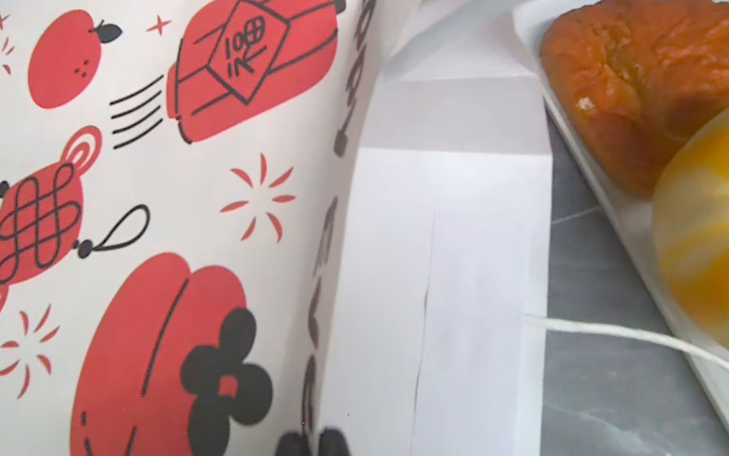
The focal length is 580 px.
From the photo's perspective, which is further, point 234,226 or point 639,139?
point 639,139

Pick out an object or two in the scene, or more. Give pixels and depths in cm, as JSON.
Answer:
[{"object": "dark brown loaf", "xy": [684, 72], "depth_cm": 25.6}]

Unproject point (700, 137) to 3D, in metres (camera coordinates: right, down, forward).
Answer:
(0.115, -0.030, 0.206)

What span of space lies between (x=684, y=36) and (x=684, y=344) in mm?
125

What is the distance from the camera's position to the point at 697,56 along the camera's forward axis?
25.6 centimetres

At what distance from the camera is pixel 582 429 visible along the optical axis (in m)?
0.26

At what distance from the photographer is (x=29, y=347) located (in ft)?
0.53

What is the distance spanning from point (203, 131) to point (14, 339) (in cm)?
7.8

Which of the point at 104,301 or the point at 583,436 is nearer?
the point at 104,301

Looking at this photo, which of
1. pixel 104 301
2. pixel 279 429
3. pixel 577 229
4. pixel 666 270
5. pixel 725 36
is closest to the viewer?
pixel 279 429

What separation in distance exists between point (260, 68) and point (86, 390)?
8.9cm

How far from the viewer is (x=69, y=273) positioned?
163 mm

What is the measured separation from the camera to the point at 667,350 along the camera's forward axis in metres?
0.27

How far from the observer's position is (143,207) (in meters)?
0.16

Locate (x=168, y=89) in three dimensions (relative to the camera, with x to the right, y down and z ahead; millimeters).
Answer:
(-61, -40, 168)

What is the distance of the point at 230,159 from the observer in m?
0.15

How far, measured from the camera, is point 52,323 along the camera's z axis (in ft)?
0.52

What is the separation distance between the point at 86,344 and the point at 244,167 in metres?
0.06
